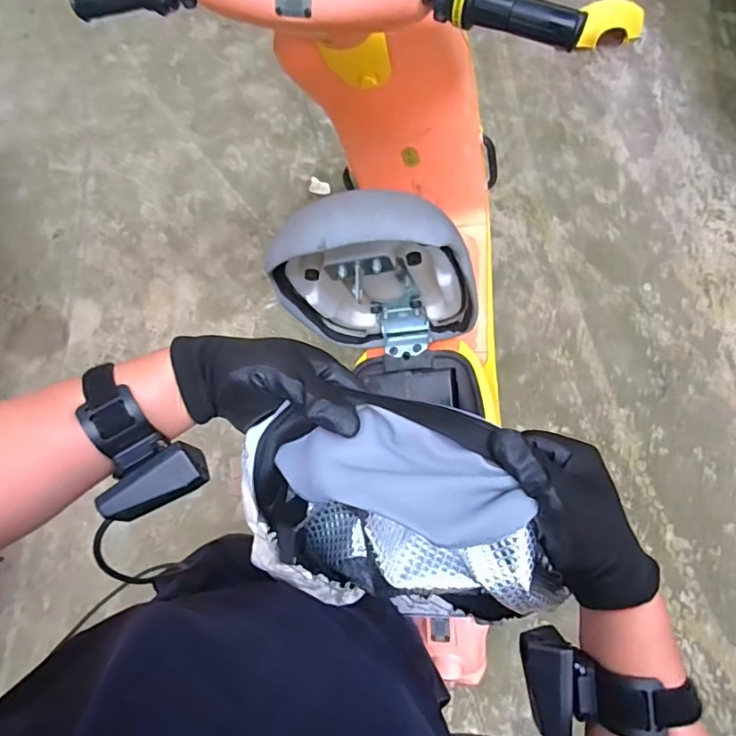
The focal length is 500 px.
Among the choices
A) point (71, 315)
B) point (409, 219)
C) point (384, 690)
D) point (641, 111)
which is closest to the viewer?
point (384, 690)

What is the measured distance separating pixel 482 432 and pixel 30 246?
6.070 ft

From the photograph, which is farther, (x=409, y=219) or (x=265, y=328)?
(x=265, y=328)

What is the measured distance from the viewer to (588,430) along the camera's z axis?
1.52 metres

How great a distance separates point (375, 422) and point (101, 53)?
2.12 metres

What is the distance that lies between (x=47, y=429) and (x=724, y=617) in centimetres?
176.4

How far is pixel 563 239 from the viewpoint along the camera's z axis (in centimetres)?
166.4

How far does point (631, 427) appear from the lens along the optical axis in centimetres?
152.3

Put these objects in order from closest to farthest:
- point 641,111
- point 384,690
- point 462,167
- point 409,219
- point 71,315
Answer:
1. point 384,690
2. point 409,219
3. point 462,167
4. point 71,315
5. point 641,111

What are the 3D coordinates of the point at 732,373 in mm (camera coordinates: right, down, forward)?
(1160, 18, 1581)

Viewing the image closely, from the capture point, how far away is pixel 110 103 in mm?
1742

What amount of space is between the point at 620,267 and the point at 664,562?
921 millimetres

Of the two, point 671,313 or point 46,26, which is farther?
point 46,26

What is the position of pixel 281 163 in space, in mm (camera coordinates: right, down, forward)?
(-294, -692, 1684)

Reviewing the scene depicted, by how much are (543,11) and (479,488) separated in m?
0.49

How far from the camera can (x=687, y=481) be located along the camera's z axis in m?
1.51

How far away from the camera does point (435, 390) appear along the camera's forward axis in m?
0.85

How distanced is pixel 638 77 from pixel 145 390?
2136mm

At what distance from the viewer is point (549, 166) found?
5.658 ft

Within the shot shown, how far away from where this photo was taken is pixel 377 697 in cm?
30.1

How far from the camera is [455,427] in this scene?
0.35 m

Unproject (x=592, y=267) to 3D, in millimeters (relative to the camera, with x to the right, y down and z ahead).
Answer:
(743, -332, 1650)

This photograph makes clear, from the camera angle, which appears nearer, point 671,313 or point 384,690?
point 384,690
